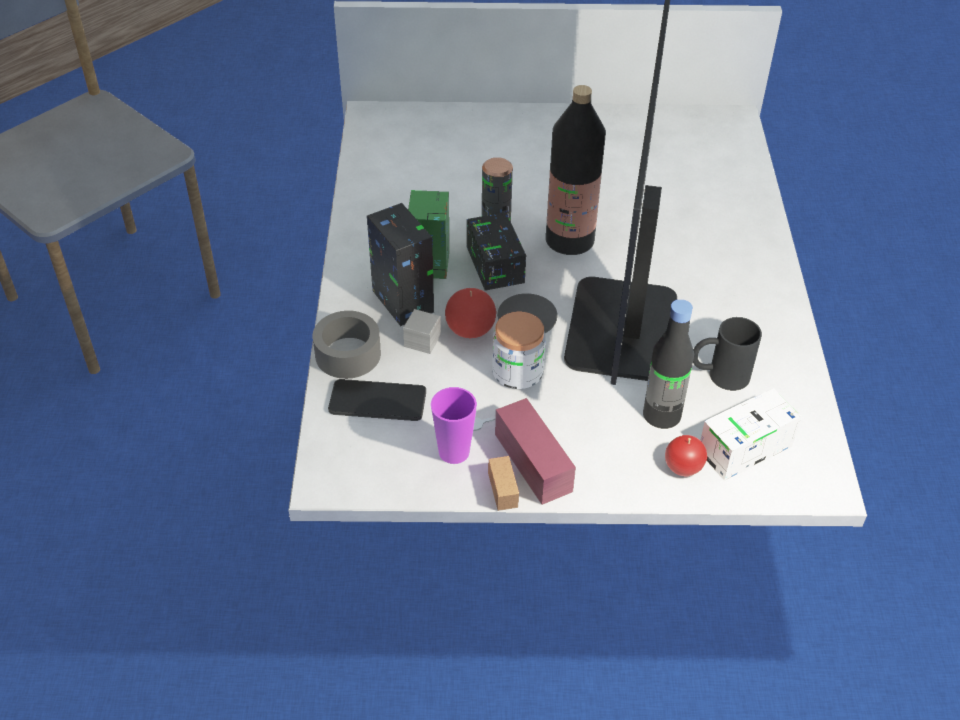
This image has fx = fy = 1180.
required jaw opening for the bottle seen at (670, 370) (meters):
0.06
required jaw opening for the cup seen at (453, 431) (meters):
0.06
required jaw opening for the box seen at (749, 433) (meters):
0.09
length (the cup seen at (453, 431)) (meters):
0.11
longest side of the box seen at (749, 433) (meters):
0.14
